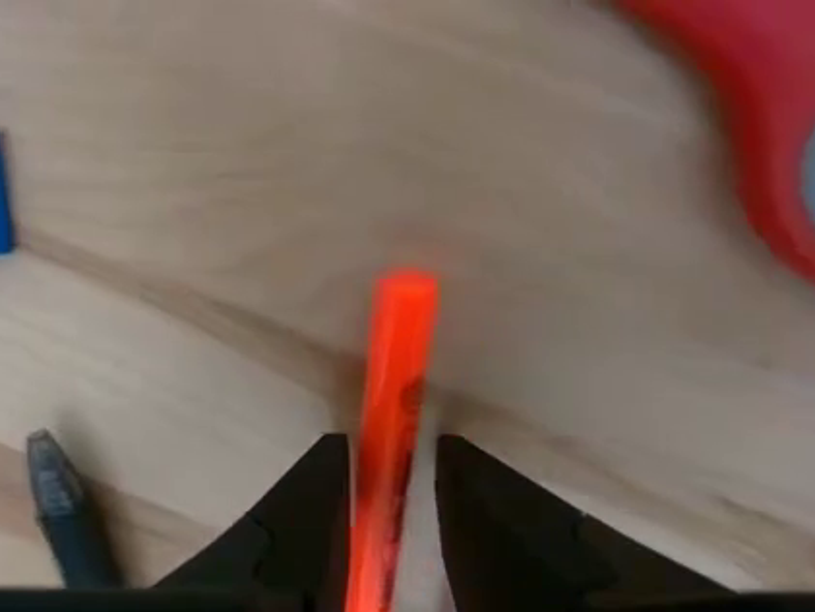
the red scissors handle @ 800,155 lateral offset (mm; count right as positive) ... 51
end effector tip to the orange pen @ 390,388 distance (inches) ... 0.6
